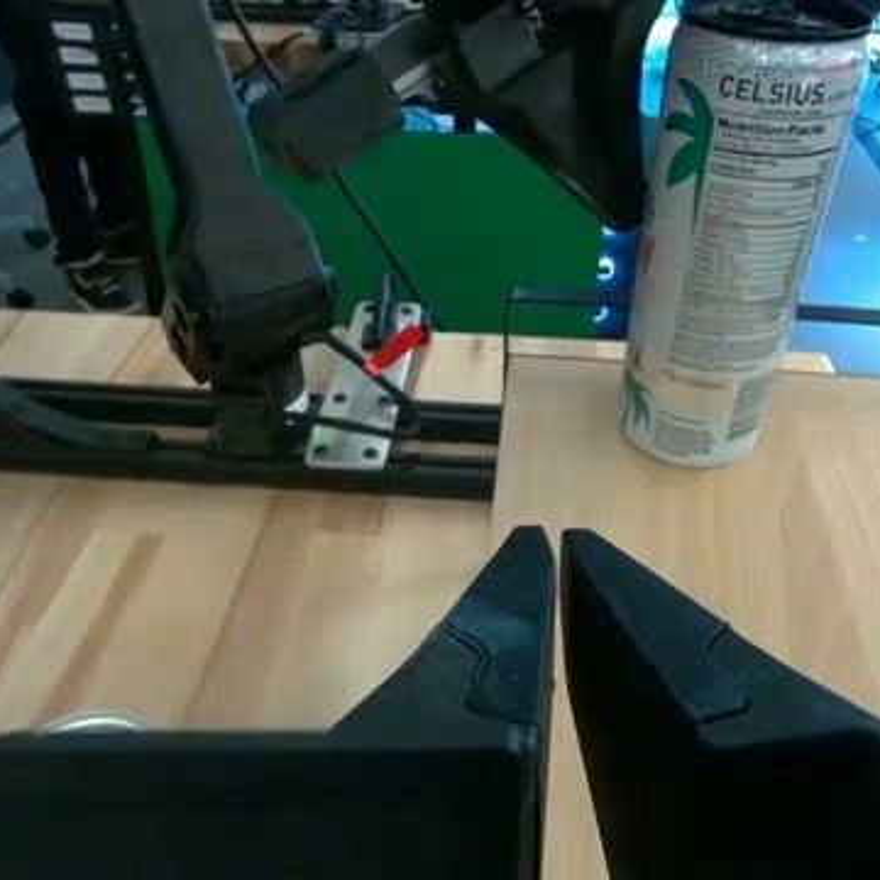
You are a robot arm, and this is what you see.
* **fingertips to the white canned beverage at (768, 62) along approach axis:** 145mm
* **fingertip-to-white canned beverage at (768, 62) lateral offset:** Right: 65mm
